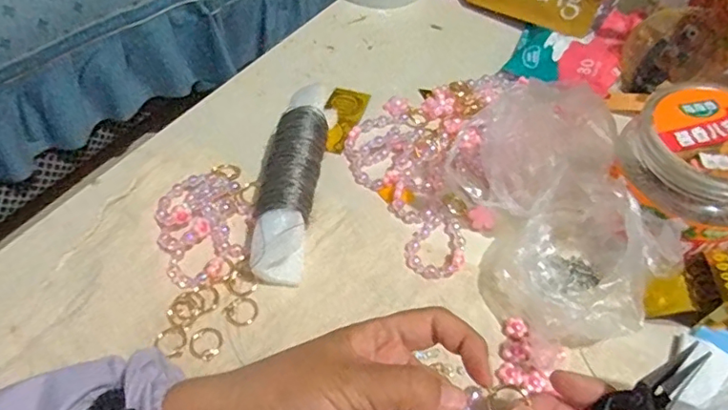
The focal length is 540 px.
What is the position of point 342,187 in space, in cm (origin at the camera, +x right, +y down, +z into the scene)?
(-1.9, -1.5, 46.2)

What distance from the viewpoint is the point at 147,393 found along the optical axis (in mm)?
275

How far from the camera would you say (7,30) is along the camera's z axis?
0.798 meters

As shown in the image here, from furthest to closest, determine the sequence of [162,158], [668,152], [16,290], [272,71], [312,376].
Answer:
[272,71] → [162,158] → [16,290] → [668,152] → [312,376]

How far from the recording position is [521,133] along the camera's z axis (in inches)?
15.07

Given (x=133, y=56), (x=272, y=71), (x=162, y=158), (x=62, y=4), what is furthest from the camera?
(x=133, y=56)

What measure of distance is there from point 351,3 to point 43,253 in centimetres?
40.9

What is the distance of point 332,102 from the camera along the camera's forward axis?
20.46 inches

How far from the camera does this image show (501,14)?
60.4 cm

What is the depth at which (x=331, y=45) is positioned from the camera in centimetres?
58.3

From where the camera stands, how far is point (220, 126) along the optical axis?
1.641 feet

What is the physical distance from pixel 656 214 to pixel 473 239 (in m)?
0.131

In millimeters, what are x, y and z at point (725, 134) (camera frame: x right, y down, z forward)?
(244, -47, 365)

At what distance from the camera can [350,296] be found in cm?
40.1

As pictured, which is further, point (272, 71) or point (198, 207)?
point (272, 71)

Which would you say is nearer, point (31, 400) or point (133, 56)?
point (31, 400)

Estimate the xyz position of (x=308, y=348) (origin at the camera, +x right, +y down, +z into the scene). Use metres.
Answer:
(-0.029, 0.076, 0.288)

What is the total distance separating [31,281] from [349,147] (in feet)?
0.892

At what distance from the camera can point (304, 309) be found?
0.396m

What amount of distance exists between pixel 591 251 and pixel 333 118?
24.9cm

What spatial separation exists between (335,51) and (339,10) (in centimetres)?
6.8

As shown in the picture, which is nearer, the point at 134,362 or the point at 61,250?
the point at 134,362

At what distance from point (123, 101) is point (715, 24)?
938mm
